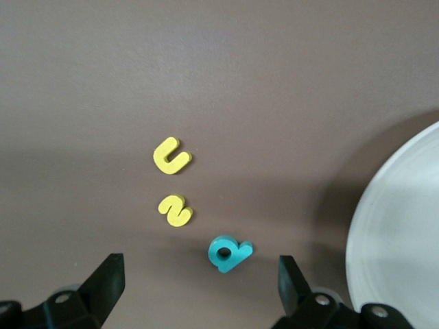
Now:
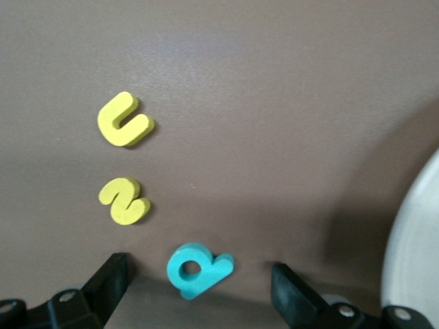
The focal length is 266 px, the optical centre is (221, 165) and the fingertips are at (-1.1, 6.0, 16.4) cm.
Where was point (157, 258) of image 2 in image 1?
[201, 247]
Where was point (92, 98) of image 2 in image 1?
[147, 141]
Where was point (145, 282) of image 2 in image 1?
[193, 263]
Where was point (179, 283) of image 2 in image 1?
[217, 262]
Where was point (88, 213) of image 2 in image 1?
[150, 220]
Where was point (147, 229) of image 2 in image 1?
[192, 228]
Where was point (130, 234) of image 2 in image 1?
[182, 232]
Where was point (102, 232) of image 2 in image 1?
[162, 232]
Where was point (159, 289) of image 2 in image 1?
[203, 267]
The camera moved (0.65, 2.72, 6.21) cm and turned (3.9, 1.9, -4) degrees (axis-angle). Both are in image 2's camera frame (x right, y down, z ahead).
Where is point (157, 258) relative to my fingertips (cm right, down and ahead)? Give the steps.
In image 1: (201, 247)
Lens distortion: small
Without the rotation = (201, 247) rotated by (-3.9, -1.9, 4) degrees = (185, 266)
Shift in x = 185 - 157 = 28 px
Pixels from centre = 185 - 221 = -36 px
Depth = (focal length × move right - pixels from centre × move ahead) / shift = (266 × 0.65 - (-36) × 6.21) / 28 = (172.9 - (-223.56)) / 28 = 396.46 / 28 = 14.2 cm
Right of the camera = (x - centre x) × depth / focal length = (157 - 221) × 14.2 / 266 = -3.4 cm
Down from the camera = (y - centre y) × depth / focal length = (258 - 165) × 14.2 / 266 = 5.0 cm
From the fingertips = (right, down, depth) - fingertips = (-3.4, 5.0, 14.2) - (-1.1, 6.0, 16.4) = (-2.3, -1.0, -2.2) cm
Is that point where the fingertips would close? maybe
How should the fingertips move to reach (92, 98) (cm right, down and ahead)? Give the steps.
In image 1: (147, 141)
Lens distortion: small
Without the rotation = (147, 141) rotated by (-3.9, -1.9, 4) degrees = (139, 154)
Shift in y = 154 - 98 = 56 px
Pixels from centre = 154 - 165 = -11 px
Depth = (focal length × move down - pixels from centre × move ahead) / shift = (266 × 2.72 - (-11) × 6.21) / 56 = (723.52 - (-68.31)) / 56 = 791.83 / 56 = 14.1 cm
Right of the camera = (x - centre x) × depth / focal length = (92 - 221) × 14.1 / 266 = -6.8 cm
Down from the camera = (y - centre y) × depth / focal length = (98 - 165) × 14.1 / 266 = -3.6 cm
From the fingertips = (right, down, depth) - fingertips = (-6.8, -3.6, 14.1) - (-1.1, 6.0, 16.4) = (-5.7, -9.6, -2.3) cm
Is that point where the fingertips would close? no
